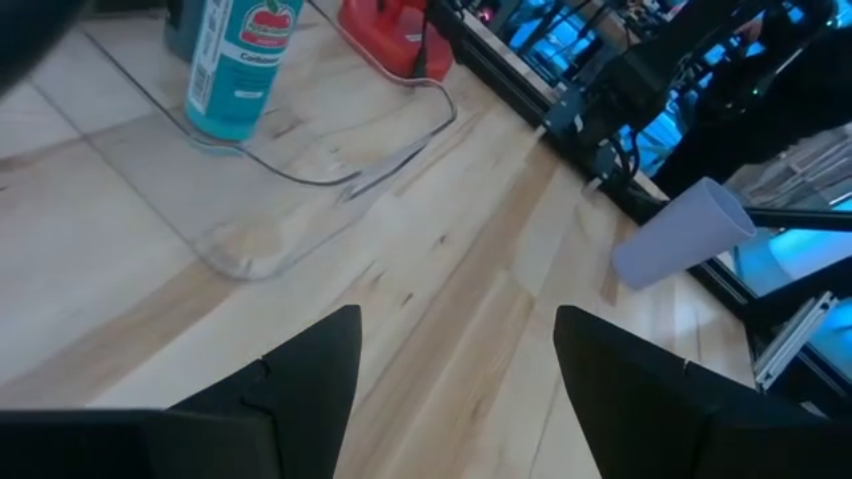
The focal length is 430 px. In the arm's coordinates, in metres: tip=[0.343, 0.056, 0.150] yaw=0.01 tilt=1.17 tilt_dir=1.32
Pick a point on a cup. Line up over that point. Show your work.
Cup: at (680, 233)
Spot straight below the gripper: (282, 474)
Offset right in the picture ≈ 0.339 m
Offset up in the picture ≈ 0.254 m
Picture right, in the arm's axes = (cos(yaw), sin(yaw)) = (cos(0.01), sin(0.01)) = (1.000, 0.010)
Picture up, in the arm's axes = (-sin(yaw), cos(yaw)) = (-0.010, 1.000)
Move = offset right × picture right + offset up × picture up = 0.339 × (1.000, 0.010) + 0.254 × (-0.010, 1.000) = (0.336, 0.257) m
Goal = tip + move = (0.343, 0.056) + (0.336, 0.257) = (0.679, 0.313) m
Distance to move = √(0.336² + 0.257²) = 0.423 m
Lined up to begin with (within 0.02 m)? 0.423 ≥ 0.02, so no
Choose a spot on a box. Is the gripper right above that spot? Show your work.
Box: at (320, 168)
Spot straight below the gripper: (282, 474)
Offset right in the picture ≈ -0.023 m, after correcting for the viewing angle (in raw pixels, the point is right of the landing spot)
Offset up in the picture ≈ 0.220 m
Picture right, in the arm's axes = (cos(yaw), sin(yaw)) = (cos(0.01), sin(0.01)) = (1.000, 0.010)
Picture up, in the arm's axes = (-sin(yaw), cos(yaw)) = (-0.010, 1.000)
Move = offset right × picture right + offset up × picture up = -0.023 × (1.000, 0.010) + 0.220 × (-0.010, 1.000) = (-0.025, 0.220) m
Goal = tip + move = (0.343, 0.056) + (-0.025, 0.220) = (0.318, 0.276) m
Distance to move = √((-0.025)² + 0.220²) = 0.221 m
Lined up (within 0.02 m)? 0.221 ≥ 0.02, so no
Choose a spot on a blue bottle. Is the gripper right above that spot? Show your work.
Blue bottle: at (240, 67)
Spot straight below the gripper: (282, 474)
Offset right in the picture ≈ -0.095 m
Offset up in the picture ≈ 0.197 m
Picture right, in the arm's axes = (cos(yaw), sin(yaw)) = (cos(0.01), sin(0.01)) = (1.000, 0.010)
Picture up, in the arm's axes = (-sin(yaw), cos(yaw)) = (-0.010, 1.000)
Move = offset right × picture right + offset up × picture up = -0.095 × (1.000, 0.010) + 0.197 × (-0.010, 1.000) = (-0.097, 0.196) m
Goal = tip + move = (0.343, 0.056) + (-0.097, 0.196) = (0.246, 0.252) m
Distance to move = √((-0.097)² + 0.196²) = 0.219 m
Lined up (within 0.02 m)? 0.219 ≥ 0.02, so no
